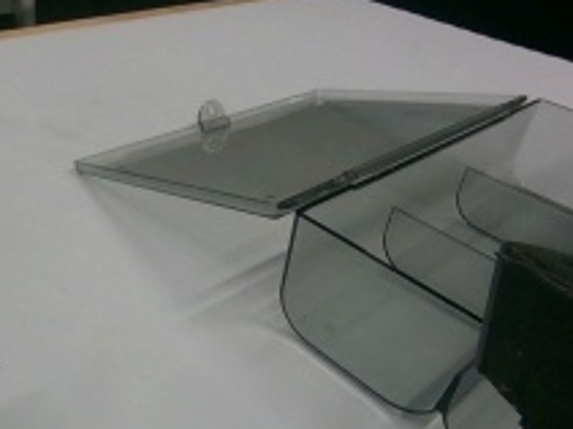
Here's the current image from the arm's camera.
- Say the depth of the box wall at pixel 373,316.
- Approximately 175 mm
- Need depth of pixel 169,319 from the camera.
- Approximately 196 mm
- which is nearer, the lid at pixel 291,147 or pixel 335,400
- Pixel 335,400
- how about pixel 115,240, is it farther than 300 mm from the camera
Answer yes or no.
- No
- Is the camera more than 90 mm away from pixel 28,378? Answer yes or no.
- Yes
